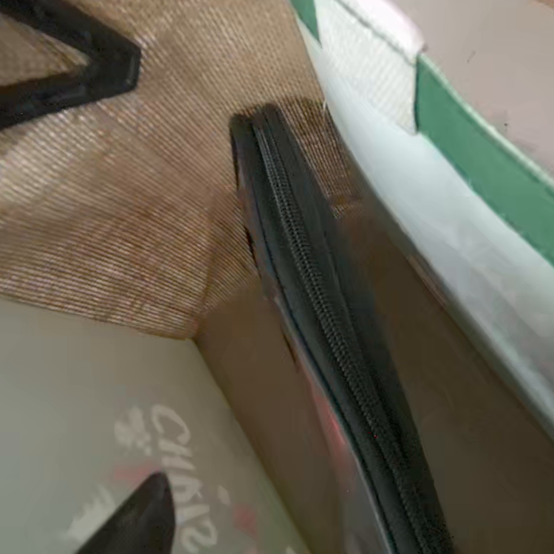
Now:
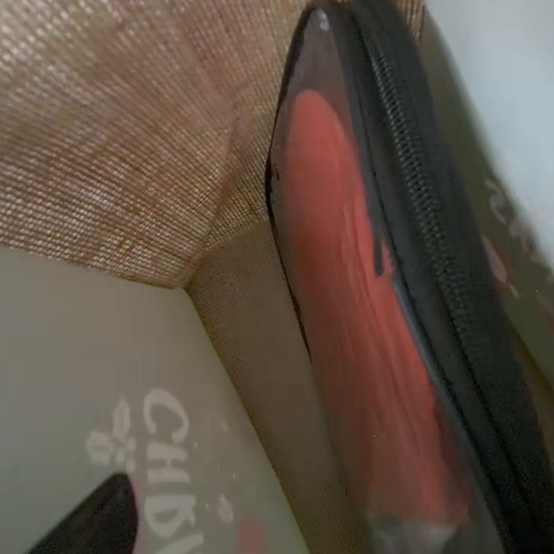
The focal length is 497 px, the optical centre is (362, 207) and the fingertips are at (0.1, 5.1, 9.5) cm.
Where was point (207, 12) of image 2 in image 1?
[165, 132]
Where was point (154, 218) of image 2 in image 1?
[156, 281]
